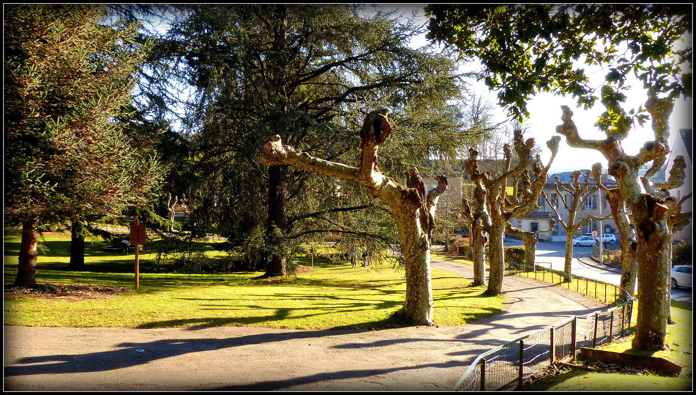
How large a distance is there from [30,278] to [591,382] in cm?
1454

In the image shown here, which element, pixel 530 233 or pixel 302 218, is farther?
pixel 530 233

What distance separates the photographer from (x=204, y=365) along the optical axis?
6.40m

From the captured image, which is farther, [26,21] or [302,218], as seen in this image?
[302,218]

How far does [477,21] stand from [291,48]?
38.9ft

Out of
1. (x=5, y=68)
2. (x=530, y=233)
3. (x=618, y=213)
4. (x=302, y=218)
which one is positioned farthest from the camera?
(x=530, y=233)

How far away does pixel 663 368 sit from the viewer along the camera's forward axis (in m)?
6.57

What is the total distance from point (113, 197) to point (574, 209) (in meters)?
23.5

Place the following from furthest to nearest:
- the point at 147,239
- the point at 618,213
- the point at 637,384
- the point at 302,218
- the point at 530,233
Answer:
the point at 530,233 → the point at 302,218 → the point at 147,239 → the point at 618,213 → the point at 637,384

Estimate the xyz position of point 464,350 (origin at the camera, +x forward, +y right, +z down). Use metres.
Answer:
(8.06, 2.45, 3.24)

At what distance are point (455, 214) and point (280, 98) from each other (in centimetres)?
2225

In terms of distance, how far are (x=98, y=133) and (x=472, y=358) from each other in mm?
10826

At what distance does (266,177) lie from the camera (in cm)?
1741

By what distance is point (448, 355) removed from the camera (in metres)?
7.69

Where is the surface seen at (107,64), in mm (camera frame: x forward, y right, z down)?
(11180, -7021, -3898)

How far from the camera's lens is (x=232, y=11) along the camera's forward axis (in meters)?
16.0

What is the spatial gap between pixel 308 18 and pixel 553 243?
48.3 meters

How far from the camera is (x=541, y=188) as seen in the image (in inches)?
627

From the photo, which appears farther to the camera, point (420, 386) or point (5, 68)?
point (5, 68)

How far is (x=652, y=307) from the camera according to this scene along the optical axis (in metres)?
7.41

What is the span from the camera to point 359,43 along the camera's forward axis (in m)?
16.9

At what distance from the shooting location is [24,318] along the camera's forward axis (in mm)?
8477

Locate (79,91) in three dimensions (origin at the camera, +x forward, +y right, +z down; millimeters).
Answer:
(10320, -7231, -2848)
